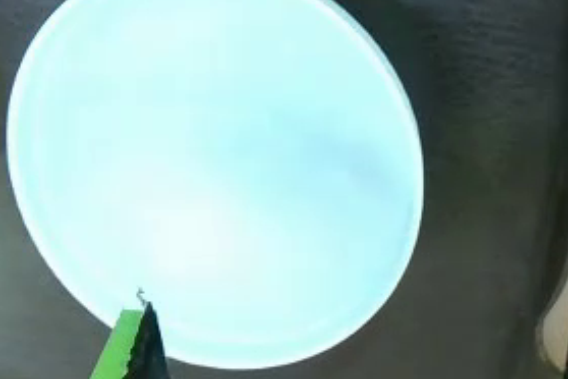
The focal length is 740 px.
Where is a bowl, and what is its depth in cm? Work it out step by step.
Position in the image: (214, 155)
Edges: (22, 58), (410, 258)
Size in the image = √((410 - 22)² + (258 - 58)²) = 437 px
Physical size ≈ 11.1 cm
Depth = focal length × physical size / size in the image = 740 × 11.1 / 437 = 18.8 cm
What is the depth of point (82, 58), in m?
0.18
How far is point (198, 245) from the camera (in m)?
0.19
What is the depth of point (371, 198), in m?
0.18
